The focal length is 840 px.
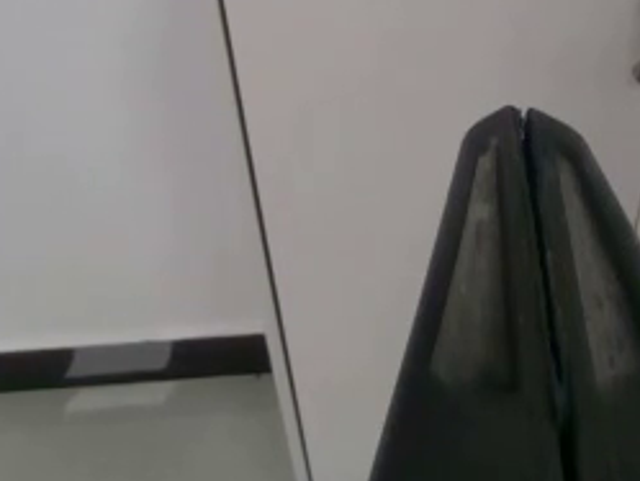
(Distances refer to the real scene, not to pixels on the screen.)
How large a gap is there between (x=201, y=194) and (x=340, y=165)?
0.38 metres

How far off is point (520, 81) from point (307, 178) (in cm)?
14.1

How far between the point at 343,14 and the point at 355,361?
298 millimetres

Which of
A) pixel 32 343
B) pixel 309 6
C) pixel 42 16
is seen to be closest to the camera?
pixel 309 6

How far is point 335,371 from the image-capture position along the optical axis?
0.66 metres

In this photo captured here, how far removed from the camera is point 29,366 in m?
1.02

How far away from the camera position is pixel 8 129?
803 mm

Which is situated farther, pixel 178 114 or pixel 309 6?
pixel 178 114

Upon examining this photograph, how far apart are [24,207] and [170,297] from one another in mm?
185

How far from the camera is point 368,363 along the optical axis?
0.65m

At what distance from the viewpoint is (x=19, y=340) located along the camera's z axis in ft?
3.30

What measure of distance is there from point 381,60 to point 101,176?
0.46 m

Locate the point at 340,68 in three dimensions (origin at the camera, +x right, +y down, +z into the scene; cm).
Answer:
(1.2, -9.4, 45.7)

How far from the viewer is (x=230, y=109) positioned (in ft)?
1.54

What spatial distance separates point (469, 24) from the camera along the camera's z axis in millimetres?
439

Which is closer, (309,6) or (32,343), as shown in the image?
(309,6)

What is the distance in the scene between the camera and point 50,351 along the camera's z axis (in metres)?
1.01

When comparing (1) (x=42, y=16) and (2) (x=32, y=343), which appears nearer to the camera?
(1) (x=42, y=16)

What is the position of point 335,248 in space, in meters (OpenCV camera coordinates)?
(0.012, 0.004, 0.557)

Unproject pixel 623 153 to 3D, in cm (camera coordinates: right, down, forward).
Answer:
(19.0, -5.4, 50.2)

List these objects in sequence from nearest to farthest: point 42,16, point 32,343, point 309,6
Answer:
1. point 309,6
2. point 42,16
3. point 32,343

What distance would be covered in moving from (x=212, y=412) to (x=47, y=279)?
0.23 metres

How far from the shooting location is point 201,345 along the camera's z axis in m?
1.01
